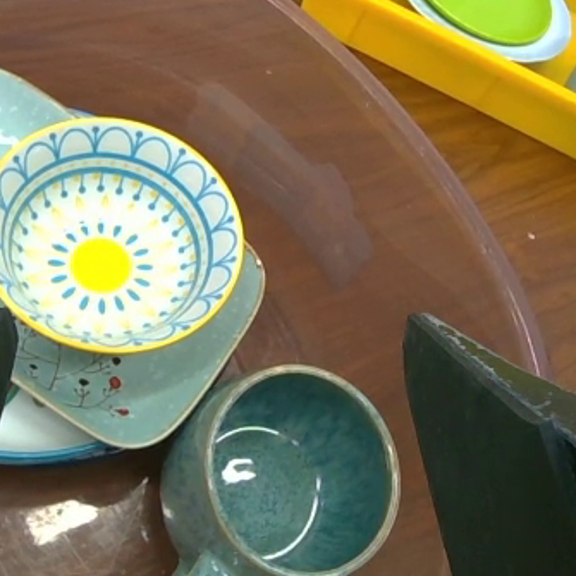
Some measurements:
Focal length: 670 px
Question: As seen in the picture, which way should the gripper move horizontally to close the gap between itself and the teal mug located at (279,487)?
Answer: right

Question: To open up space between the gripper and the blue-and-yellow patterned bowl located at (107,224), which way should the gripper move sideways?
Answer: right

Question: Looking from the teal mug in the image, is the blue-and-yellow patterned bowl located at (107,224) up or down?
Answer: up

